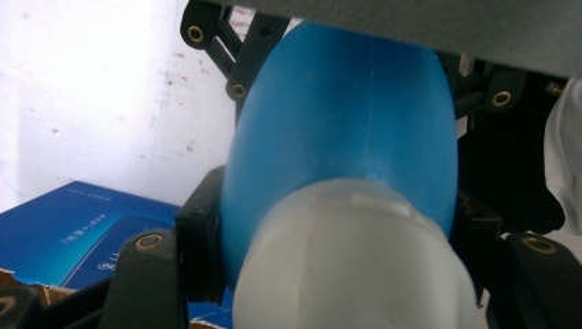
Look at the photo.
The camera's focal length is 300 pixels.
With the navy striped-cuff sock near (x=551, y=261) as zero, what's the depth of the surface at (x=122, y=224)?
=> I don't see the navy striped-cuff sock anywhere in the frame.
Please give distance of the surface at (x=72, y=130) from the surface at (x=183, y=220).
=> About 358 mm.
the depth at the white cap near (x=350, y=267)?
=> About 49 mm.
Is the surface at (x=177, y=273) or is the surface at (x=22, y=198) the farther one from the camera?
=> The surface at (x=22, y=198).
